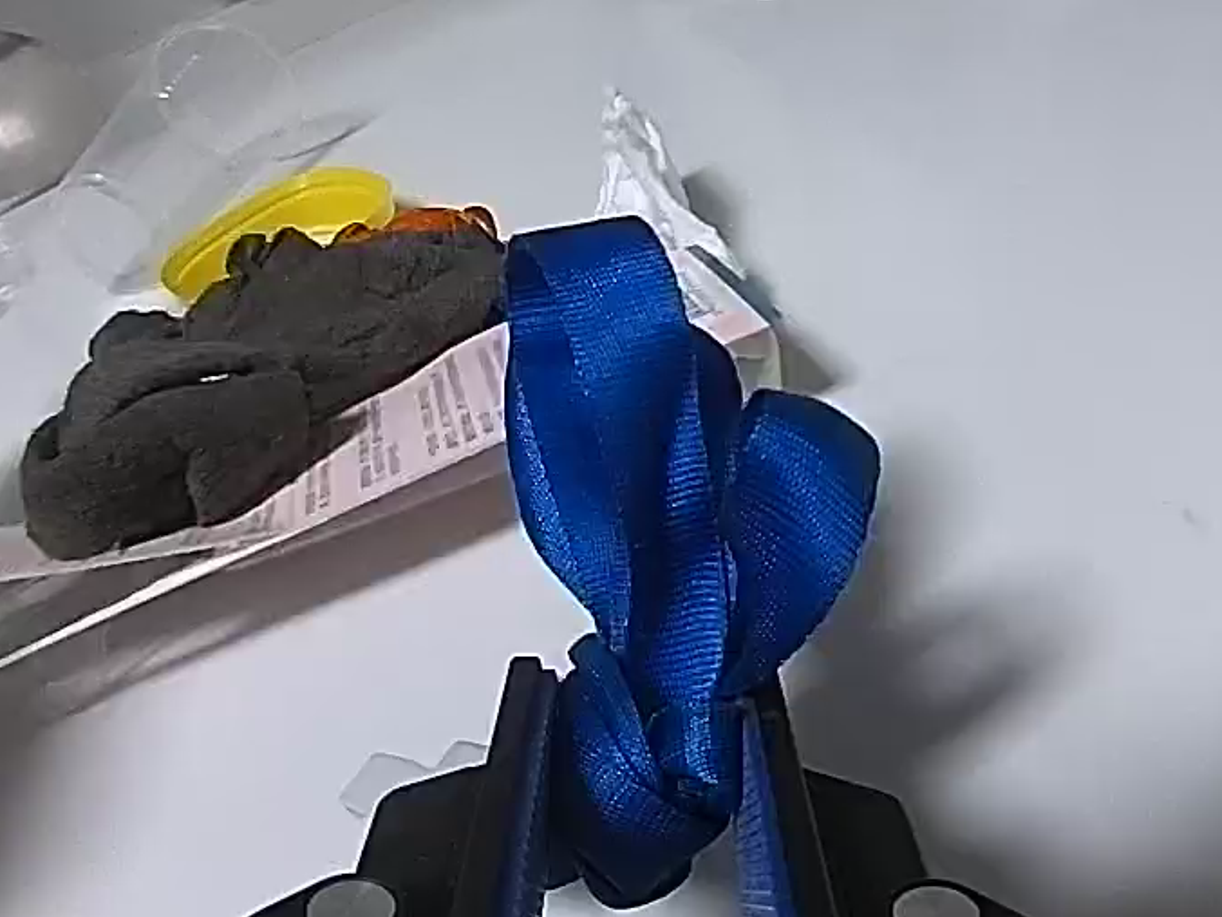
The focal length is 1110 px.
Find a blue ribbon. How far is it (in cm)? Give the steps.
Position in the image: (669, 460)
Opposite edges: (675, 268), (728, 817)
Span in pixels = √((728 - 675)² + (817 - 268)²) = 552 px
Physical span ≈ 5.9 cm
Distance = focal length × physical span / span in pixels = 1110 × 5.9 / 552 = 11.9 cm
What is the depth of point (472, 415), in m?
0.207
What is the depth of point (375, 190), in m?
0.327
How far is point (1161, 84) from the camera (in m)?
0.291
